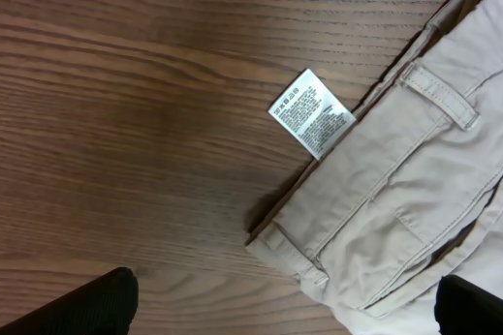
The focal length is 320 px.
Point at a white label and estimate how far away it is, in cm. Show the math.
Position in the image: (308, 110)
Opposite edges: (287, 88), (338, 139)
Size in pixels = sqrt((338 - 287)^2 + (139 - 88)^2) = 72 px
Real size ≈ 4.7 cm
Depth = focal length * real size / size in pixels = 320 * 4.7 / 72 = 20.9 cm
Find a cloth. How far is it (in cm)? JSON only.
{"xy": [453, 189], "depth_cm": 22.5}
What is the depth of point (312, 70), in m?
0.194
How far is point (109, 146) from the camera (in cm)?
20.6
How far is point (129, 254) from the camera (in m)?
0.236
